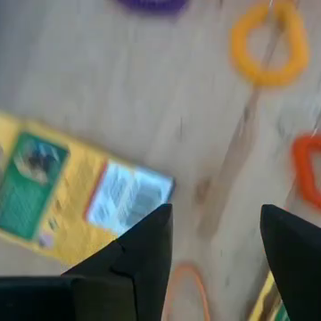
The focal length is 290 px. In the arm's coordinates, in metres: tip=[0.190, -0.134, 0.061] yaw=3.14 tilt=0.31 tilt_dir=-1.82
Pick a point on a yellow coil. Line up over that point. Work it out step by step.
Yellow coil: at (266, 40)
Spot straight below the gripper: (198, 187)
Gap right in the image ~ 0.045 m
Gap up in the image ~ 0.094 m
Image right, in the arm's axes = (cos(yaw), sin(yaw)) = (cos(3.14), sin(3.14)) = (-1.000, 0.002)
Image up, in the arm's axes = (-sin(yaw), cos(yaw)) = (-0.002, -1.000)
Move = gap right * image right + gap up * image up = 0.045 * (-1.000, 0.002) + 0.094 * (-0.002, -1.000) = (-0.045, -0.094) m
Goal = tip + move = (0.190, -0.134) + (-0.045, -0.094) = (0.145, -0.228) m
Length of the move = sqrt((-0.045)**2 + (-0.094)**2) = 0.104 m
Lined up already (within 0.02 m)? 0.104 >= 0.02, so no
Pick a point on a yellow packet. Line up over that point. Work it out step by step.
Yellow packet: at (61, 196)
Spot straight below the gripper: (198, 187)
Gap right in the image ~ -0.084 m
Gap up in the image ~ -0.004 m
Image right, in the arm's axes = (cos(yaw), sin(yaw)) = (cos(3.14), sin(3.14)) = (-1.000, 0.002)
Image up, in the arm's axes = (-sin(yaw), cos(yaw)) = (-0.002, -1.000)
Move = gap right * image right + gap up * image up = -0.084 * (-1.000, 0.002) + (-0.004) * (-0.002, -1.000) = (0.084, 0.004) m
Goal = tip + move = (0.190, -0.134) + (0.084, 0.004) = (0.274, -0.130) m
Length of the move = sqrt(0.084**2 + 0.004**2) = 0.084 m
Lined up already (within 0.02 m)? 0.084 >= 0.02, so no
